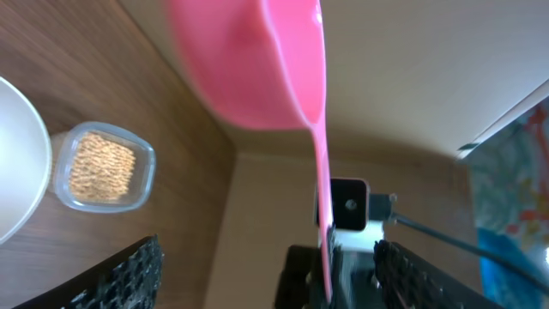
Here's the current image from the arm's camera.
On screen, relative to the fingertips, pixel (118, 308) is lower.
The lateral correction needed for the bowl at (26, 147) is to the left.
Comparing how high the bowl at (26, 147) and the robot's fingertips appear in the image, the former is higher.
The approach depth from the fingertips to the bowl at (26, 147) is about 17.8cm.
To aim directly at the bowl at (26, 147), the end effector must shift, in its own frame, down.
